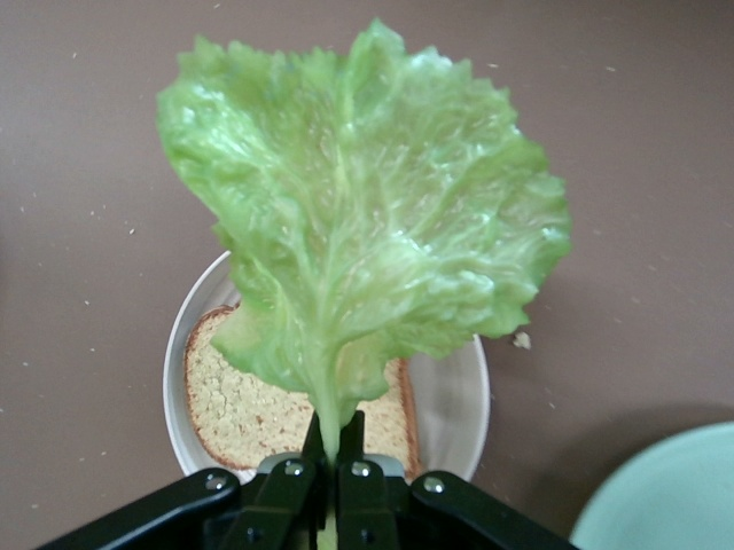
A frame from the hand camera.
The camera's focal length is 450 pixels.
Query: I'd like the distance from the camera to pixel <429, 191>. I need it in centimetres. Leave out the unit.
Result: 12
Query: Please report how much more distance separates the camera from pixel <266, 323> than from pixel <398, 523>. I need it in centimetres. Leave out the unit.
Result: 2
Query: Can you see whether pixel <680, 311> or pixel <343, 261> is farther from the camera?
Result: pixel <680, 311>
Query: Work out how far pixel <514, 430> is from the camera's viewpoint. I need it in centimetres. Leave out the unit.
Result: 25
